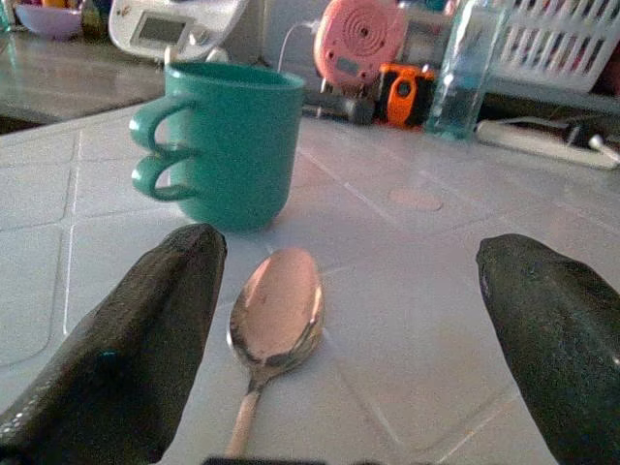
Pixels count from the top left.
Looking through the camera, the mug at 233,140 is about 8.0 in away.
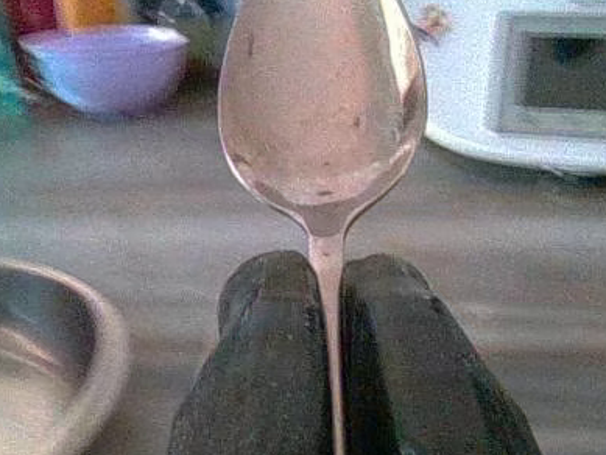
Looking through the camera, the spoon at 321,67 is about 4.8 in away.
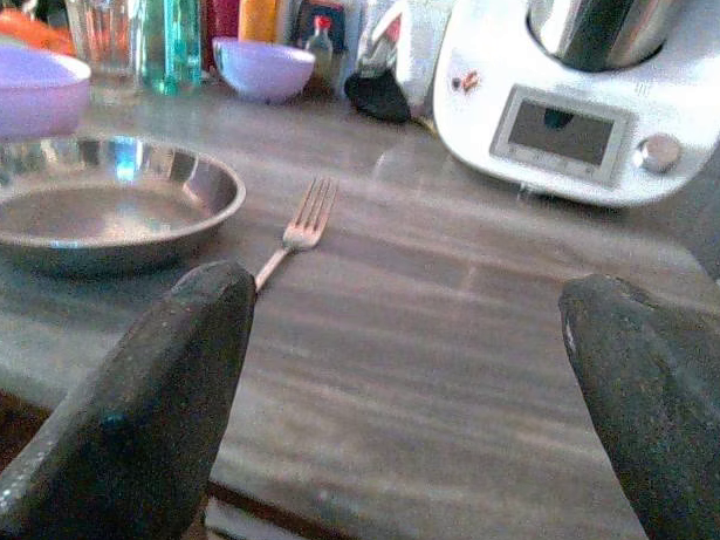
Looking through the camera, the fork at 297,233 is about 12.0 in away.
